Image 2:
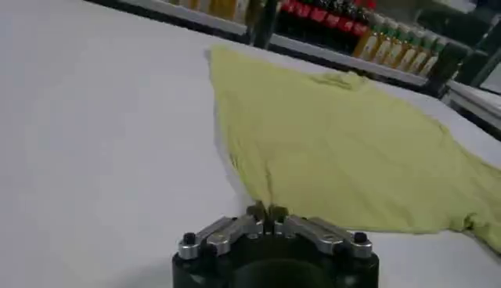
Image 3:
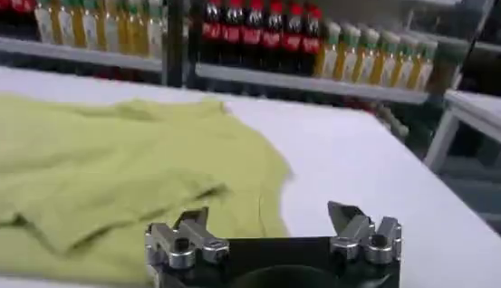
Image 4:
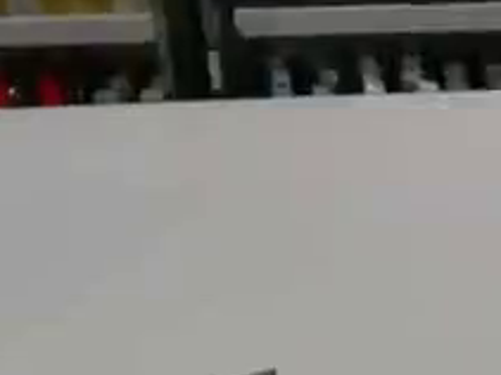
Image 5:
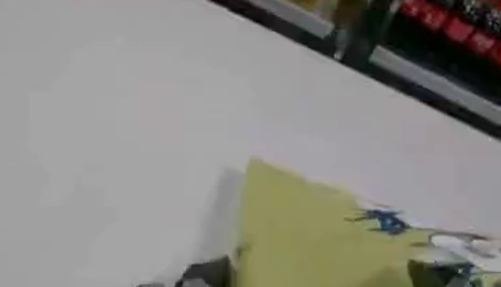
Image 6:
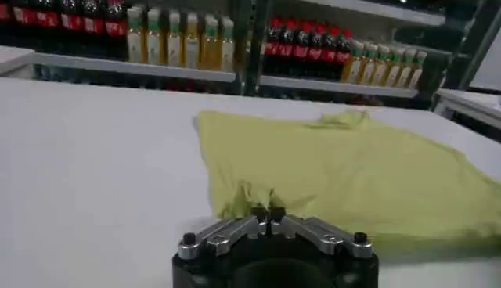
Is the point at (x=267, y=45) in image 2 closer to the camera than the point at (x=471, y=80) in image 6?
Yes.
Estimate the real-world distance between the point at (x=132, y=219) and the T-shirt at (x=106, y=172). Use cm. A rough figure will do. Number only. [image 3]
9
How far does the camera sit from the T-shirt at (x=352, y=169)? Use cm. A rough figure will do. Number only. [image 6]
41
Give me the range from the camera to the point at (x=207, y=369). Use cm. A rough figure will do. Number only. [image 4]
39
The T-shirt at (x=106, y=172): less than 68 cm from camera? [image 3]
Yes.
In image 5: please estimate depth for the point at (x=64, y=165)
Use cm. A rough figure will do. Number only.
24
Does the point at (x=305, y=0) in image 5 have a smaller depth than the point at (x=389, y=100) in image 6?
Yes.
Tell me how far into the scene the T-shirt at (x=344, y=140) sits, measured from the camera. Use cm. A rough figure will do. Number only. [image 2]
39
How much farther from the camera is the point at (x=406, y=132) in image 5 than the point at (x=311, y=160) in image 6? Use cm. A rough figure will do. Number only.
8
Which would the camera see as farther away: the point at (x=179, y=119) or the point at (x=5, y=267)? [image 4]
point at (x=179, y=119)
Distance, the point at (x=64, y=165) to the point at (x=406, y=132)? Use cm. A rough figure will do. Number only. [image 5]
38
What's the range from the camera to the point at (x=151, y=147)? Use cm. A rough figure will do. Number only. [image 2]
25
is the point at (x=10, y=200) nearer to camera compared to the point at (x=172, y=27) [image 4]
Yes.
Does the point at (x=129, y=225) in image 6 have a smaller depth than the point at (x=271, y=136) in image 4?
Yes.
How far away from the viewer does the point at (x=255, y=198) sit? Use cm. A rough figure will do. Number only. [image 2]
24
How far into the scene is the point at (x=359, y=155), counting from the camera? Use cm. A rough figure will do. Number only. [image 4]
57
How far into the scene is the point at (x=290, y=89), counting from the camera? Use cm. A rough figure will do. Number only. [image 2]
47
